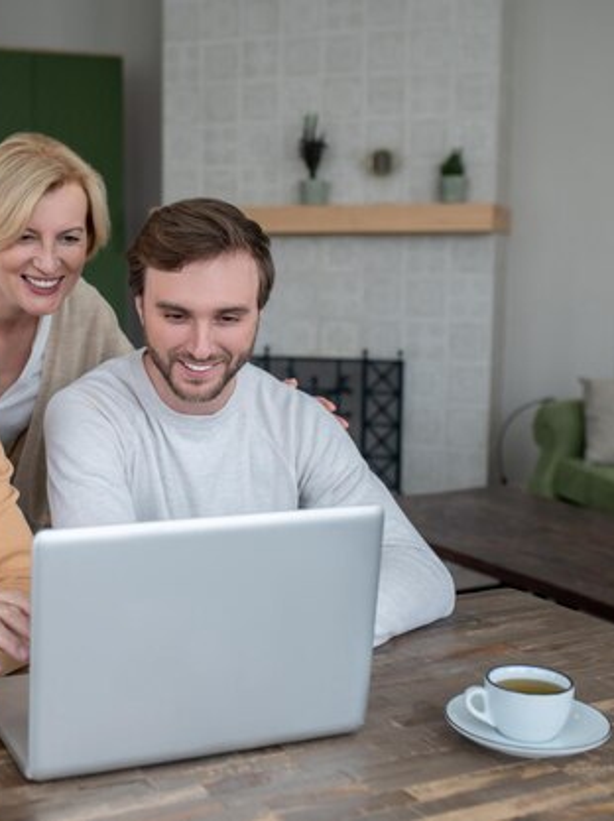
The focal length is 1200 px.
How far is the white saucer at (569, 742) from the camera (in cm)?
123.9
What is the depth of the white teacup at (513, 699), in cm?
122.7
